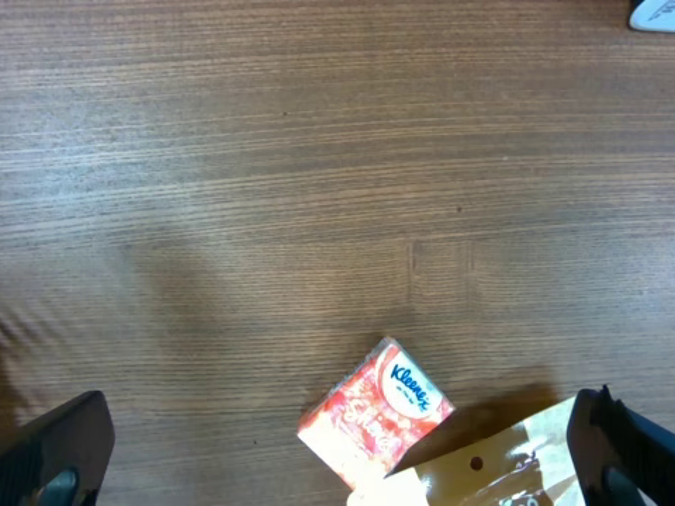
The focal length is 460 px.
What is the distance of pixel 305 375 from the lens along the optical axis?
27.1 cm

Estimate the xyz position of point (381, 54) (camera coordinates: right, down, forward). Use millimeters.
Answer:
(26, -116, 264)

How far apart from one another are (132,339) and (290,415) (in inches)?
4.00

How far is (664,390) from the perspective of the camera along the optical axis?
28.9 cm

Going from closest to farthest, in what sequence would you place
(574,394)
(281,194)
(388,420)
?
1. (388,420)
2. (281,194)
3. (574,394)

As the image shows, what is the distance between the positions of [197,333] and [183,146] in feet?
0.35

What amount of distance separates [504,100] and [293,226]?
14.7cm

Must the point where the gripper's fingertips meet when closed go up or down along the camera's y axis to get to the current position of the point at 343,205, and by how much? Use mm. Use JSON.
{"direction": "up", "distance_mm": 61}

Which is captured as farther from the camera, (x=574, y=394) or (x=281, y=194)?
(x=574, y=394)

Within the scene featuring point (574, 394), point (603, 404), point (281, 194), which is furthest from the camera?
point (574, 394)

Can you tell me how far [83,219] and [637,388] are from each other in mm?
353

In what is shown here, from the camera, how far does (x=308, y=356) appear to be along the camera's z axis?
0.888 ft

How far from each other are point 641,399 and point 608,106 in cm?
18.8

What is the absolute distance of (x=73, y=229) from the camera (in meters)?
0.26

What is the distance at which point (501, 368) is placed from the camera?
0.919 ft

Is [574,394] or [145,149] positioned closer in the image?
[145,149]

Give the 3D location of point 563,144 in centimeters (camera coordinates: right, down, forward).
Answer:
(13.8, -6.6, 27.5)

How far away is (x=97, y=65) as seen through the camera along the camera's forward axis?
0.25m

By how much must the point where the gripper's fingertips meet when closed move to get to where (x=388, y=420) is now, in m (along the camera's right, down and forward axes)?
(0.027, 0.056, 0.149)

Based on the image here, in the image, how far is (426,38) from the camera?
0.872ft

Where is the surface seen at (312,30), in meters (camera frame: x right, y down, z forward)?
(-0.014, -0.128, 0.261)

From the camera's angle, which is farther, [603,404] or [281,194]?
[281,194]

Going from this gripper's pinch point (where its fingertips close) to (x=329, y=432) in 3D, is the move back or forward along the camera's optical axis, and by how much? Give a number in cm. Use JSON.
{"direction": "forward", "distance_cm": 14.9}

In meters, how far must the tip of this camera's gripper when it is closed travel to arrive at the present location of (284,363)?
0.18

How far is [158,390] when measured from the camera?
26.5 cm

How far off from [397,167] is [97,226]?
175mm

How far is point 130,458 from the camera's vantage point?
26.6cm
